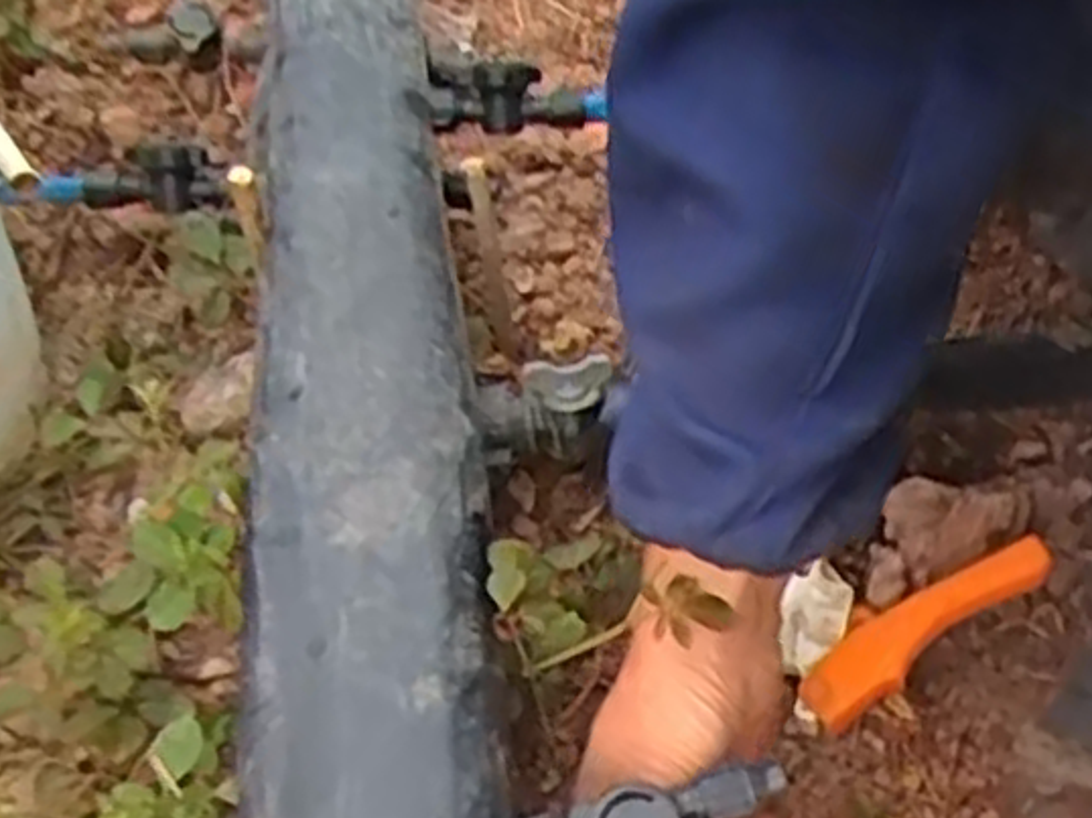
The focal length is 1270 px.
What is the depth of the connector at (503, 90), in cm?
72.0
